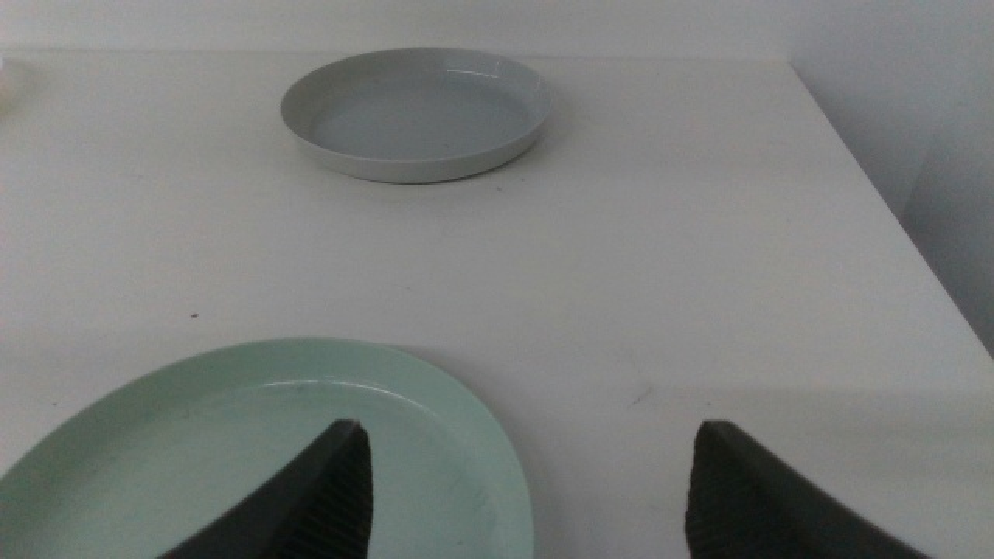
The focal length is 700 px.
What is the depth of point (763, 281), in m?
0.352
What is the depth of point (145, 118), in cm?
51.5
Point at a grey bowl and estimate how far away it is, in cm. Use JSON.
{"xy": [415, 114], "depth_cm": 51.7}
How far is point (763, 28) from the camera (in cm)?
57.4
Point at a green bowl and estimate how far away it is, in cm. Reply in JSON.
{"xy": [233, 451], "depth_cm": 27.2}
